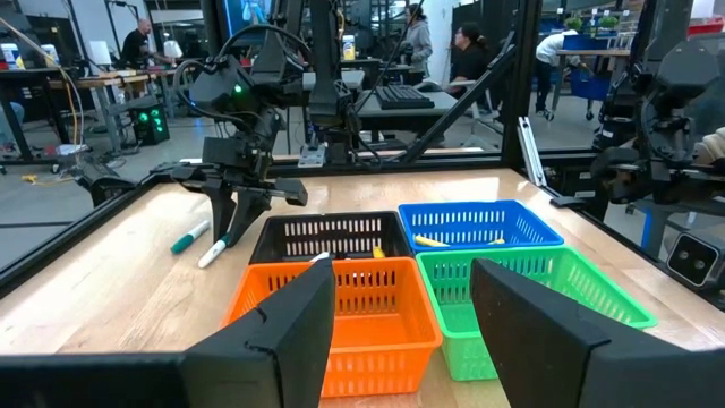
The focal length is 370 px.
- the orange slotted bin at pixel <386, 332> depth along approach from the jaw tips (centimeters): 17.6
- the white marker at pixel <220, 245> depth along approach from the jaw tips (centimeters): 32.6
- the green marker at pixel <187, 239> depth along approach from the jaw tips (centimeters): 34.1
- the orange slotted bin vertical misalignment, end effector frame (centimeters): down 16.3
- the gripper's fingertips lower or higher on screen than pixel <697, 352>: higher
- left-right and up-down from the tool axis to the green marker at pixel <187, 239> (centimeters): left 24.6 and down 14.8
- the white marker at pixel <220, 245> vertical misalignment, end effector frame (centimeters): down 14.9
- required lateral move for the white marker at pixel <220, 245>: left
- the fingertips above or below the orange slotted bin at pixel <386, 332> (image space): above
